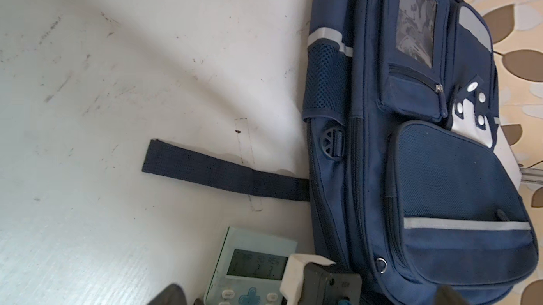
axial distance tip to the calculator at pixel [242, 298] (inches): 3.8
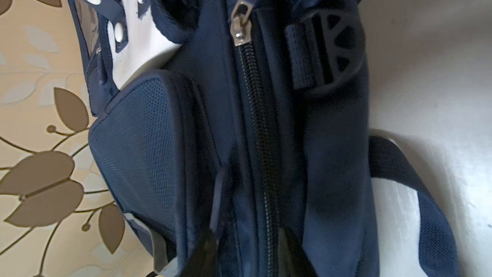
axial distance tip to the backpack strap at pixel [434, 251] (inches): 1.0
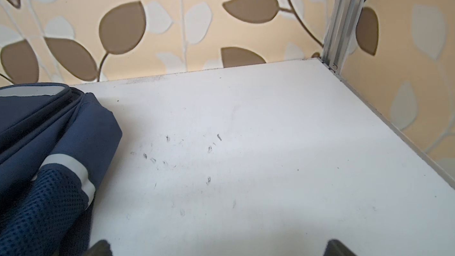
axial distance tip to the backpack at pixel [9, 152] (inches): 3.8
